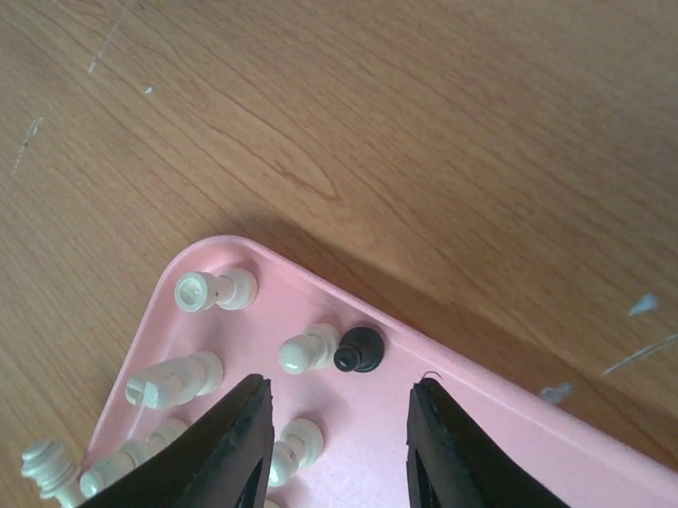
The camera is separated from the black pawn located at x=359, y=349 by 0.13 meters.
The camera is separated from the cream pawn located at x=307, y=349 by 0.13 meters.
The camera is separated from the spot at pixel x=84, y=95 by 0.20 meters.
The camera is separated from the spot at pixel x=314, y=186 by 0.16 meters.
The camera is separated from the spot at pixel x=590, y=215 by 0.13 meters.
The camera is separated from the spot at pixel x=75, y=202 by 0.20 meters.
